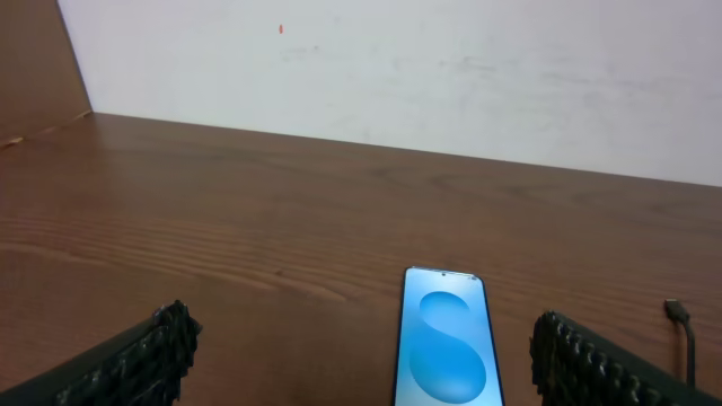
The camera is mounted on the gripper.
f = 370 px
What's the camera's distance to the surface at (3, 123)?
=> 20.6 inches
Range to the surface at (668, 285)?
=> 14.7 inches
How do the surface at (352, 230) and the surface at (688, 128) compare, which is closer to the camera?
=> the surface at (352, 230)
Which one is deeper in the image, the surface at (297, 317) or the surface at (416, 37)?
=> the surface at (416, 37)
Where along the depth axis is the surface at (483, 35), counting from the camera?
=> 20.4 inches
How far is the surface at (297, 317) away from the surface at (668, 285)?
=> 14.8 inches
